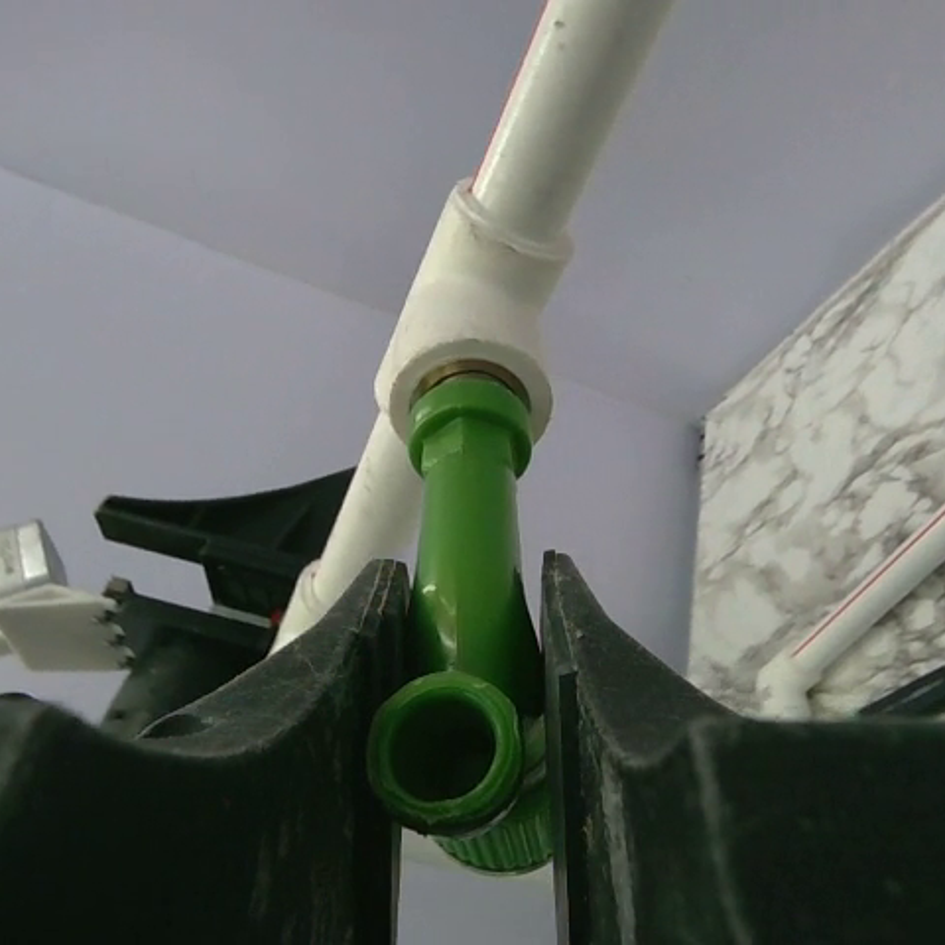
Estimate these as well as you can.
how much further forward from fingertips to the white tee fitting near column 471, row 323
0.048 m
